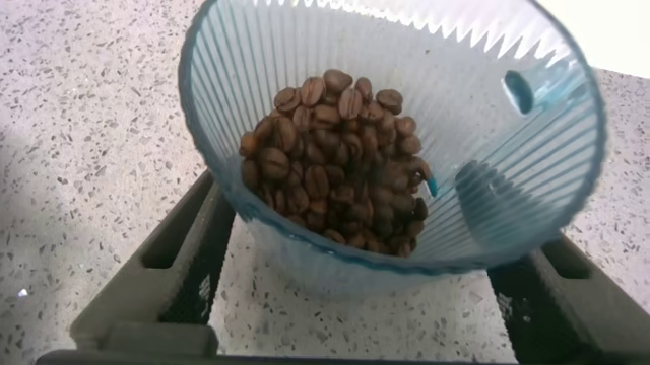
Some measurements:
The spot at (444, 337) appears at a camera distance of 5.8 inches.
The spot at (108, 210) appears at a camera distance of 6.2 inches.
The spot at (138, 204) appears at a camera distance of 6.3 inches.
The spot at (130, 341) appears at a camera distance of 2.5 inches.
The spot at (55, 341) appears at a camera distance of 5.2 inches.
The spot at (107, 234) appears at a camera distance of 6.0 inches.
